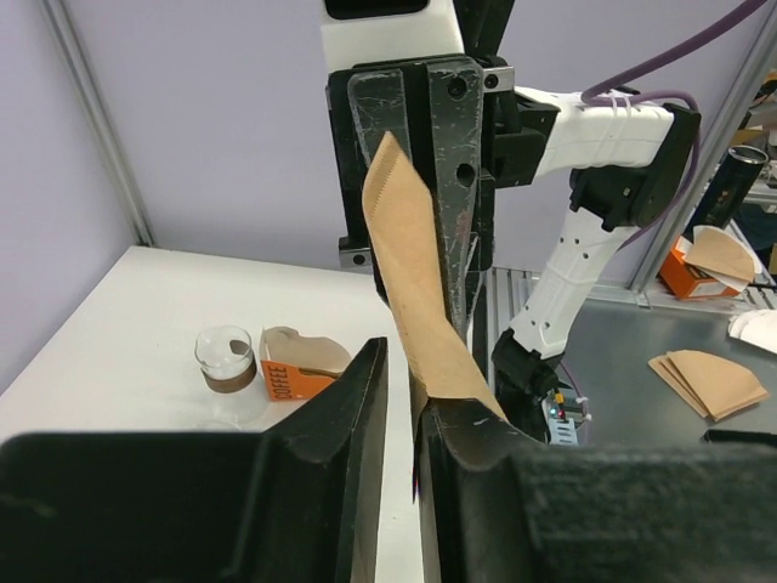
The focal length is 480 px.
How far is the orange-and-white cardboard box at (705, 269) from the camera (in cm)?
95.4
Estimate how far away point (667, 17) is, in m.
0.648
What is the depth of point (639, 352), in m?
0.821
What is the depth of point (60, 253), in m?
0.803
